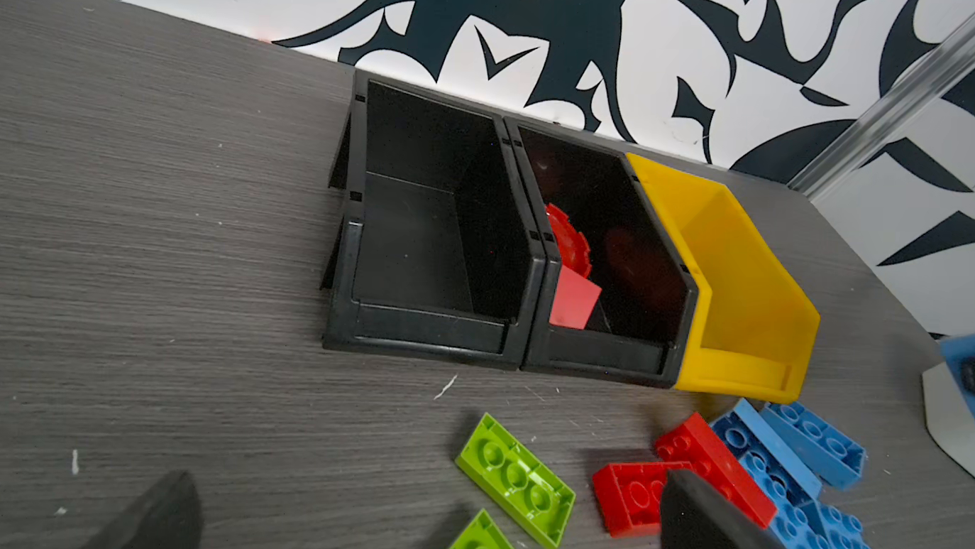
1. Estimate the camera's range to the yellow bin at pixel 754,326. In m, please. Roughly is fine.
0.40 metres.
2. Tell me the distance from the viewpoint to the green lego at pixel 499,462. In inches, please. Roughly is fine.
It's about 11 inches away.
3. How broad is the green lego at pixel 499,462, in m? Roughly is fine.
Maybe 0.03 metres.
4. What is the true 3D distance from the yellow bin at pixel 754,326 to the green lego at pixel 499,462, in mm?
They're about 269 millimetres apart.
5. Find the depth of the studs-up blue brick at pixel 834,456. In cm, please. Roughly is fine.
Depth: 34 centimetres.
